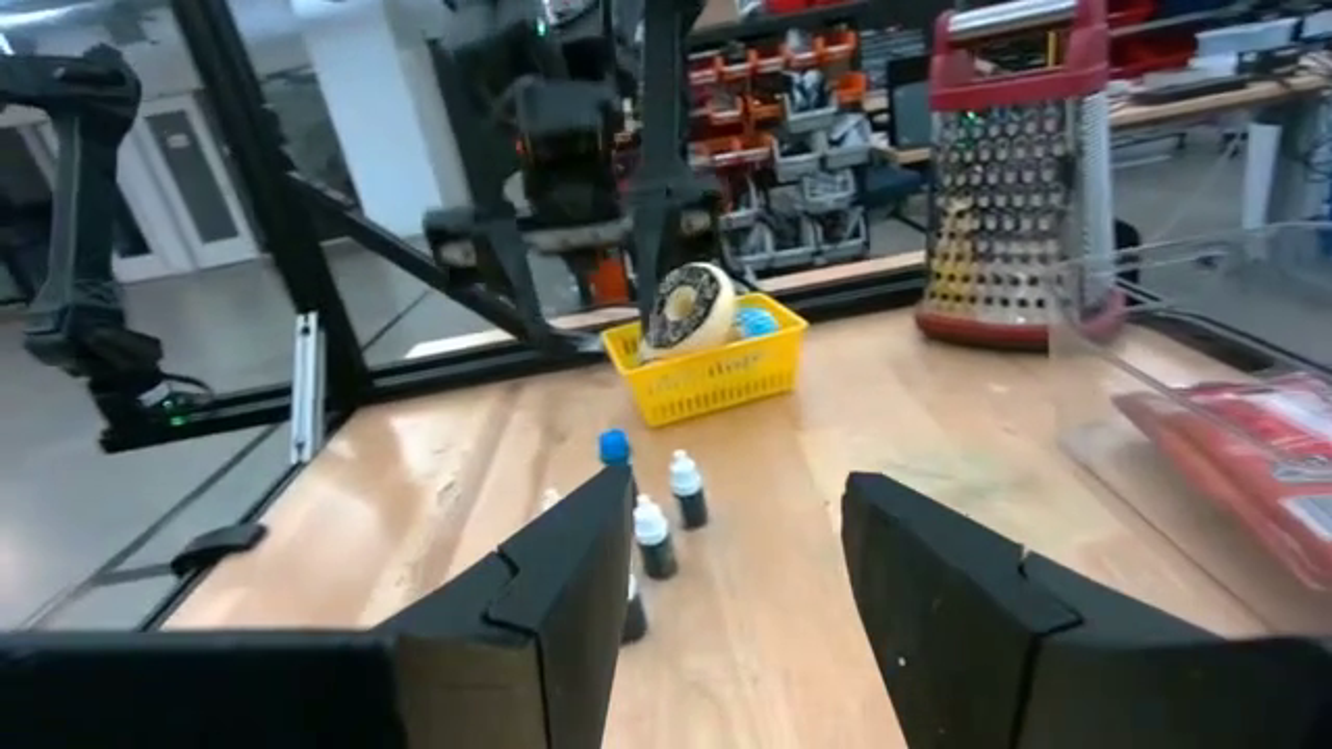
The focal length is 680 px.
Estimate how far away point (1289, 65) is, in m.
2.080
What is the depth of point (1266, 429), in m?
0.320
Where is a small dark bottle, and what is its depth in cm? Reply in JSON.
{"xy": [650, 519], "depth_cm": 35.9}
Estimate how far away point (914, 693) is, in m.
0.081
